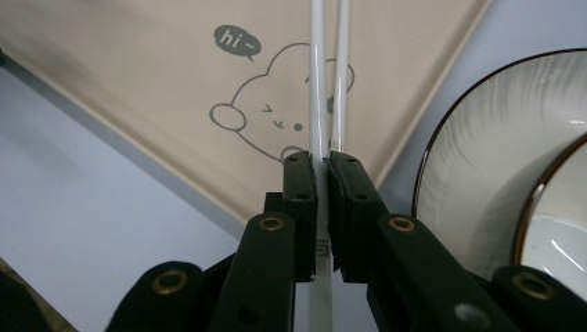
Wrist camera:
Q: Looking at this photo, what's the depth of the spot at (166, 216), in inches? A rough figure will do.
A: 6
Q: How far away does the spot at (299, 141) sit from the point where this was shot, in inches? A rough figure will do.
A: 6
Q: camera to the spot at (47, 228) distance pls
(in inches) A rough figure will do.
A: 6
